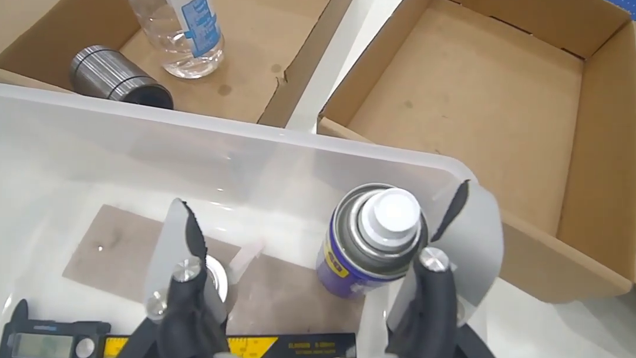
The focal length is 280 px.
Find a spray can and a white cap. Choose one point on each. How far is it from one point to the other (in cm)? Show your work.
Spray can: at (375, 234), depth ≈ 11.0 cm
White cap: at (391, 214), depth ≈ 10.2 cm
Gap across the image ≈ 0.9 cm
Depth gap = 11.0 − 10.2 = 0.8 cm
Distance = √(gap across the image² + depth gap²) = √(0.9² + 0.8²) = 1.2 cm
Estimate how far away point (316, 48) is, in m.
0.257
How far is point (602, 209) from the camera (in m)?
0.195
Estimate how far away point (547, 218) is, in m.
0.230
